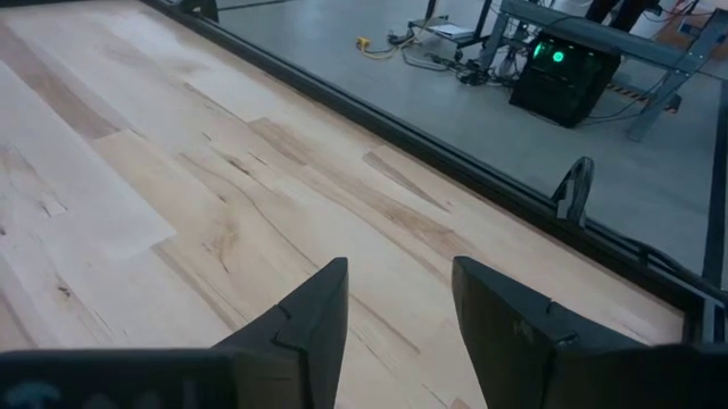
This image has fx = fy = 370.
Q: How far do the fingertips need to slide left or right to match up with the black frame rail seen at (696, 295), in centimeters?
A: Right 24.5 centimeters.
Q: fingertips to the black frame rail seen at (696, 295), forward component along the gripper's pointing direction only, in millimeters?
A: 144 millimeters.
